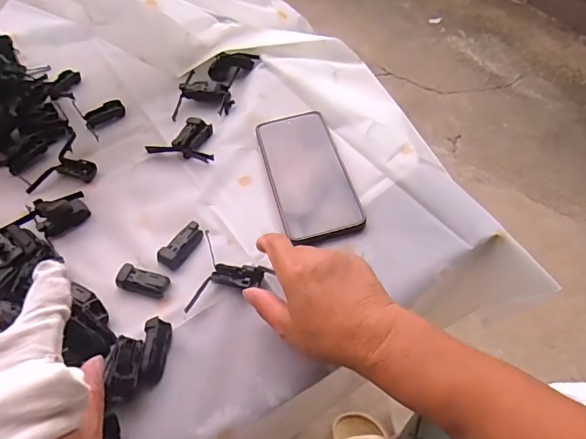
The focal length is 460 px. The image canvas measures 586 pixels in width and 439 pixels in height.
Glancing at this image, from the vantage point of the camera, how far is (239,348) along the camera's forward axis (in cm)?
37.8

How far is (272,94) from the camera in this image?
1.786ft

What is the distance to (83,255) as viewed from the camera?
0.445m

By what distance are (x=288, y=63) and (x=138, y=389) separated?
411 mm

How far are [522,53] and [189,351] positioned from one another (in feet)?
5.050

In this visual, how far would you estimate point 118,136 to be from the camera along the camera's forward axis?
53.1 cm

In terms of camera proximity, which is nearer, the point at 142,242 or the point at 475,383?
the point at 475,383

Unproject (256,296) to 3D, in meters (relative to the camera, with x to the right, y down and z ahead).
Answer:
(-0.029, 0.061, 0.359)

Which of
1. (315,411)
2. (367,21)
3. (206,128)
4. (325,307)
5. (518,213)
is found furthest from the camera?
(367,21)

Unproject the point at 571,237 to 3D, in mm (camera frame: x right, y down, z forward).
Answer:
(632, 42, 1024)

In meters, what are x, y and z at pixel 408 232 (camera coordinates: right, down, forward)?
(0.107, 0.012, 0.421)

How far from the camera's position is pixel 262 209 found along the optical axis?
17.93 inches

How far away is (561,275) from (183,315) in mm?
899

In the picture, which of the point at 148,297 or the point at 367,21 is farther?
the point at 367,21

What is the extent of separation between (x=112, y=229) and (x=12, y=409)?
0.251m

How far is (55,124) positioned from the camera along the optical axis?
53.6 cm

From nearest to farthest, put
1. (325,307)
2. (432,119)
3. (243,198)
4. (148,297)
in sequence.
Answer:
(325,307)
(148,297)
(243,198)
(432,119)

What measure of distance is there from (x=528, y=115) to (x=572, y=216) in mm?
343

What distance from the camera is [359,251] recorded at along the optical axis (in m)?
0.422

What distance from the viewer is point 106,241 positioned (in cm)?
45.0

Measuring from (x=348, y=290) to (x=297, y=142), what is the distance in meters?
0.226

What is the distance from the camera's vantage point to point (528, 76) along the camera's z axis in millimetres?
1428

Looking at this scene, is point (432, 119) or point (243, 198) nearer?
point (243, 198)
